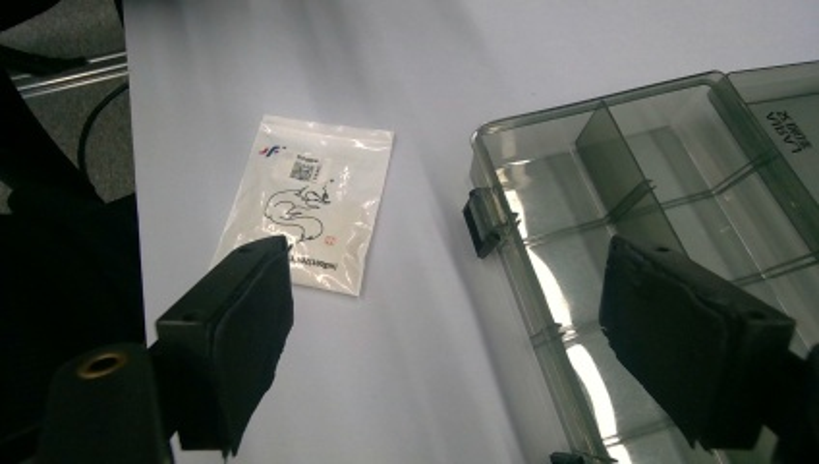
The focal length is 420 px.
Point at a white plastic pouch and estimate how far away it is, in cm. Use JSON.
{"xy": [308, 198], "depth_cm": 22.4}
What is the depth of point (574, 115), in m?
0.21
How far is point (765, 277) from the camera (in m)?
0.21
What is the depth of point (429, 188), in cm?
22.9
